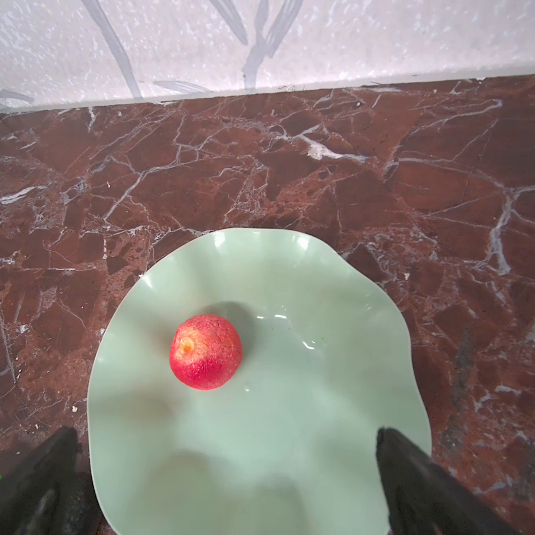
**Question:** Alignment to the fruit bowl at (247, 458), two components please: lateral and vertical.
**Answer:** 2.1cm right, then 13.9cm down

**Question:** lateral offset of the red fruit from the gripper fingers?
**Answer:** 1.1cm left

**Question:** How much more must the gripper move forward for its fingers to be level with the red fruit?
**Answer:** 11.1cm

